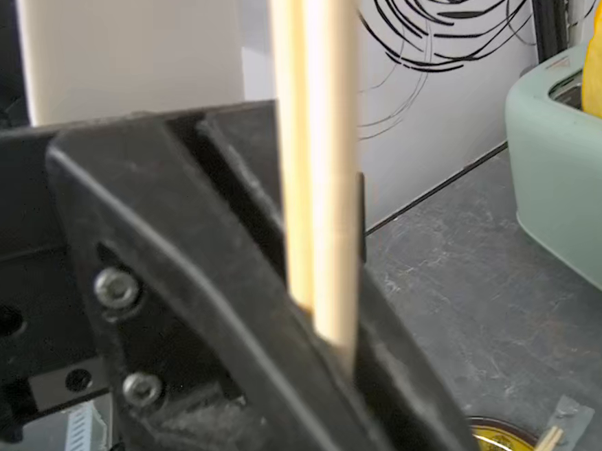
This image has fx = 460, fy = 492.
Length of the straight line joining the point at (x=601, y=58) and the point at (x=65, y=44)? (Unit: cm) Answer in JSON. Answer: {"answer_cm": 40.0}
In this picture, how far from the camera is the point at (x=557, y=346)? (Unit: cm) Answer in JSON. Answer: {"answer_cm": 41.3}
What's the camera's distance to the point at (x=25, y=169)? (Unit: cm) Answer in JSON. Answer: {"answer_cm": 8.5}
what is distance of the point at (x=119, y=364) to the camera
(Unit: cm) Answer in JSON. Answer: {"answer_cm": 8.7}
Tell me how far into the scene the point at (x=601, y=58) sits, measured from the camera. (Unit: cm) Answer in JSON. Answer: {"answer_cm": 36.5}
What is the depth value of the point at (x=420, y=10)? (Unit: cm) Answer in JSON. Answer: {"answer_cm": 62.7}
